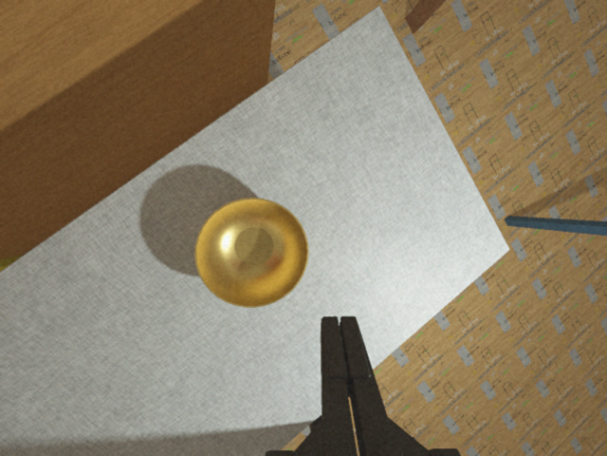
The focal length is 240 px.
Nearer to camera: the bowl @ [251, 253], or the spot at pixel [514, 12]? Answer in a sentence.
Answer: Of the bowl @ [251, 253] and the spot at pixel [514, 12], the lower depth value goes to the bowl @ [251, 253].
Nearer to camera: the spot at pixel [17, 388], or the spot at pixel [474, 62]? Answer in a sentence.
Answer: Of the spot at pixel [17, 388] and the spot at pixel [474, 62], the lower depth value goes to the spot at pixel [17, 388].
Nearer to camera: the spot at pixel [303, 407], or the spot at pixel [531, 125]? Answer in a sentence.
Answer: Of the spot at pixel [303, 407] and the spot at pixel [531, 125], the lower depth value goes to the spot at pixel [303, 407].
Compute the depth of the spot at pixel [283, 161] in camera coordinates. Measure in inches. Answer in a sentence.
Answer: The estimated depth of the spot at pixel [283, 161] from the camera is 17.8 inches.
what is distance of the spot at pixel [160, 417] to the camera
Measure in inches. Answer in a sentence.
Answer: The spot at pixel [160, 417] has a depth from the camera of 18.1 inches.
